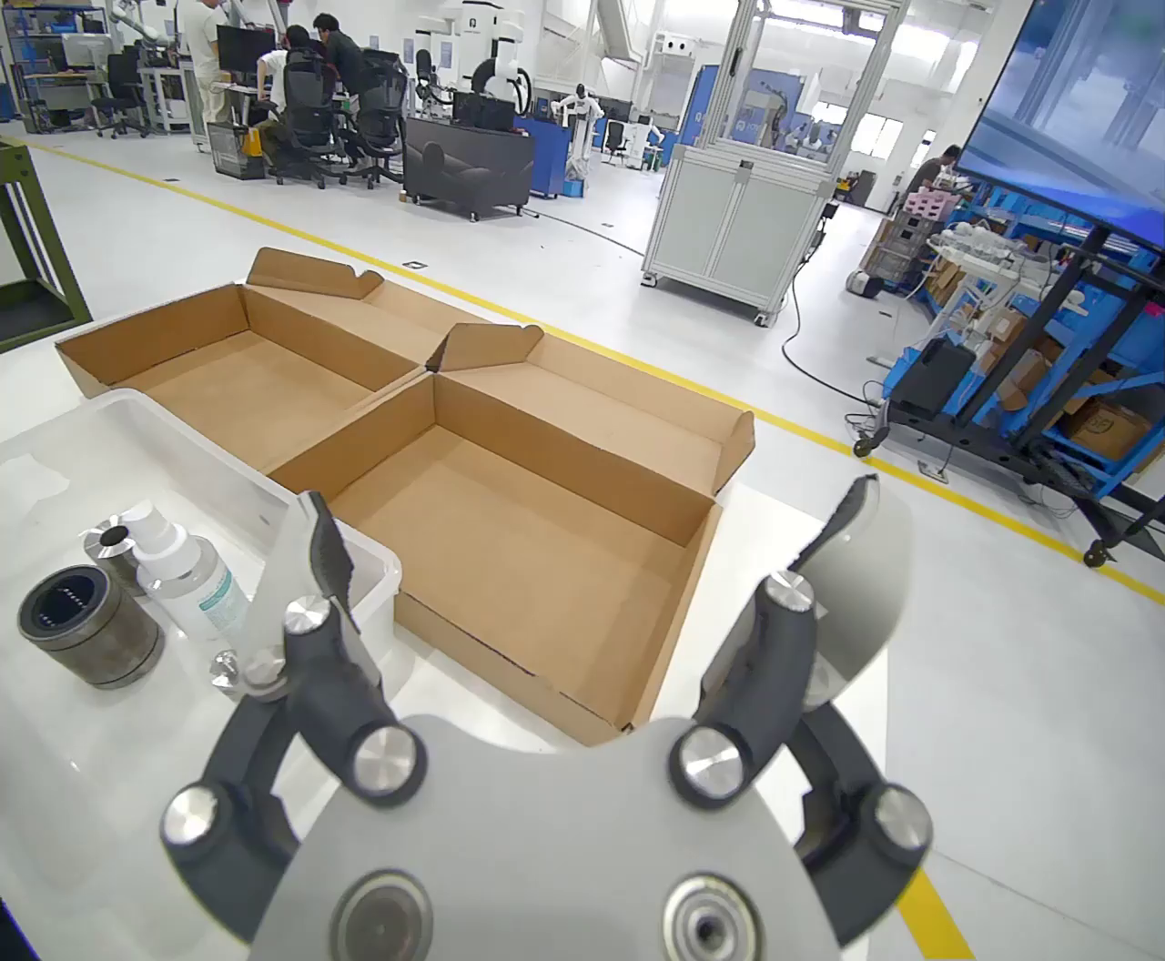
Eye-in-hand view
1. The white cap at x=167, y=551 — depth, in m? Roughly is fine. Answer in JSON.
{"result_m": 0.22}
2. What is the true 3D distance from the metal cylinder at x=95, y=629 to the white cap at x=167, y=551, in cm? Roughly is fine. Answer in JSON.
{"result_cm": 8}
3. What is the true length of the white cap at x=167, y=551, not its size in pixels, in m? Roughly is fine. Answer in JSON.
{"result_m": 0.04}
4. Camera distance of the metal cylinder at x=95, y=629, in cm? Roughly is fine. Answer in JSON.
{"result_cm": 24}
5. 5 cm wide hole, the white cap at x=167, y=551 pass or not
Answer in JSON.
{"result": true}
